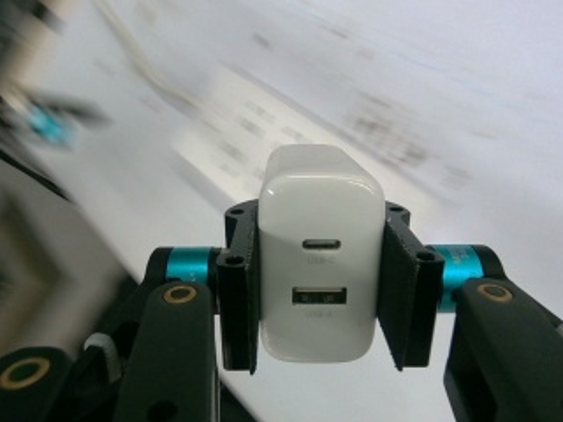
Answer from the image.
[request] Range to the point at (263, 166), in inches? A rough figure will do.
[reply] 12 in
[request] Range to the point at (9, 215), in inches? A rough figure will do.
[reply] 62 in
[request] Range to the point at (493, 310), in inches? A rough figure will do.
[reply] 3 in
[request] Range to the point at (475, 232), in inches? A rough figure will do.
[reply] 10 in
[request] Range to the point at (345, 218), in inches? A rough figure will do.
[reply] 4 in
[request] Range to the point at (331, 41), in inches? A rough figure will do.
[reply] 13 in
